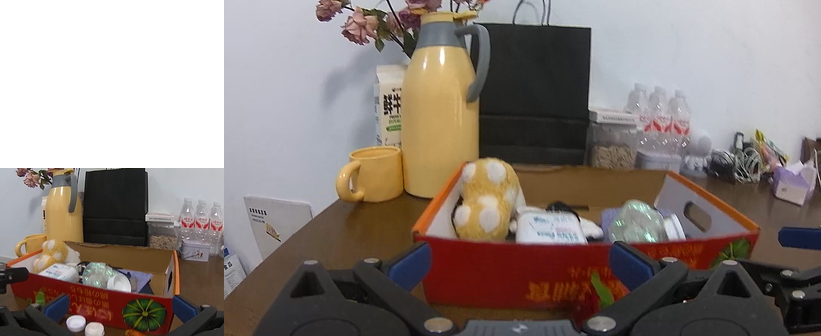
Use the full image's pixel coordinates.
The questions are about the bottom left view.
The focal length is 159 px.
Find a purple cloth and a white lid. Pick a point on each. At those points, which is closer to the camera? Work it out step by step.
Purple cloth: pixel (142, 275), depth ≈ 31.3 cm
White lid: pixel (119, 283), depth ≈ 24.7 cm
Depths: 24.7 < 31.3
Closer to the camera: white lid
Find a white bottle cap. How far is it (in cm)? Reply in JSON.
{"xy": [76, 323], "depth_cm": 21.6}
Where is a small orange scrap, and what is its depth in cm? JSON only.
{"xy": [134, 333], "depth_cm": 19.9}
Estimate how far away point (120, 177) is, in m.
0.539
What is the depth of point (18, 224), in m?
0.880
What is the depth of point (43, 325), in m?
0.065
